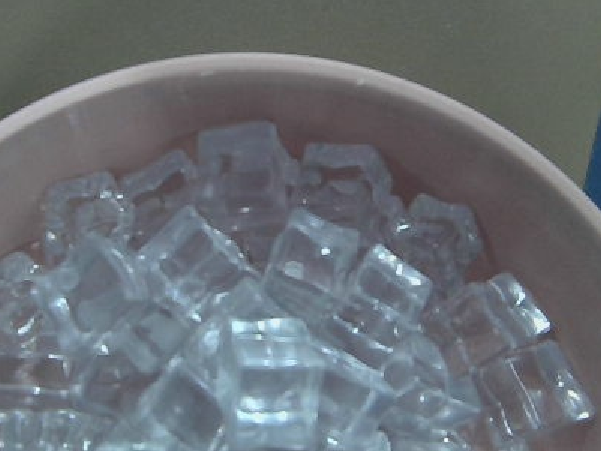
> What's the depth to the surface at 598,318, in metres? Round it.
It's about 0.17 metres away.
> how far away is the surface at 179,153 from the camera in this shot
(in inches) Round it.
Its depth is about 8 inches.
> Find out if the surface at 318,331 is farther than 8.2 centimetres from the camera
Yes
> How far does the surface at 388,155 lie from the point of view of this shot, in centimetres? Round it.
It's roughly 19 centimetres from the lens.
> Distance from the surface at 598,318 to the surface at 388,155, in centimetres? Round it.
My estimate is 7 centimetres.
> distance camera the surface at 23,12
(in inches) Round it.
About 9 inches.
